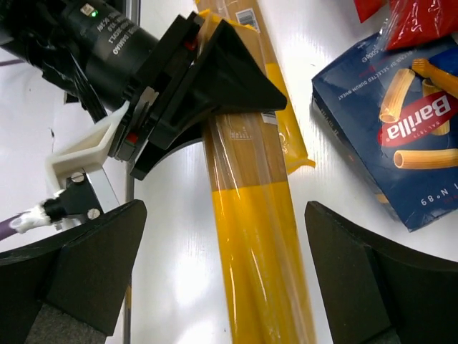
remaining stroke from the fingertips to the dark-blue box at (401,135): 137 millimetres
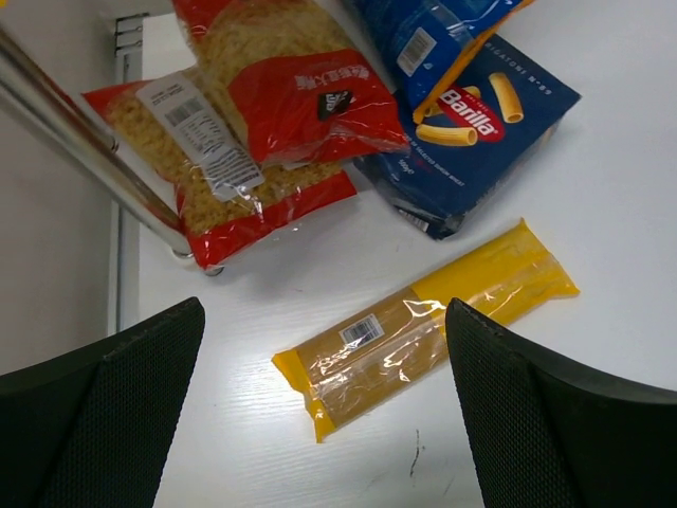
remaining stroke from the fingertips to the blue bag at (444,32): 307 millimetres
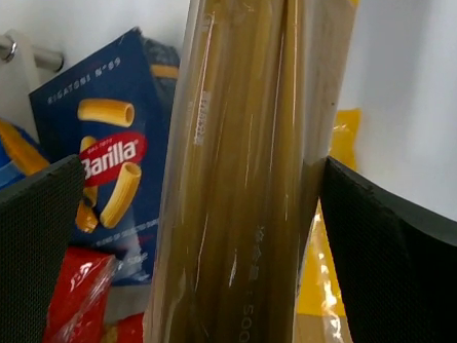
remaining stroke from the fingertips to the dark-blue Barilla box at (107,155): 112 millimetres
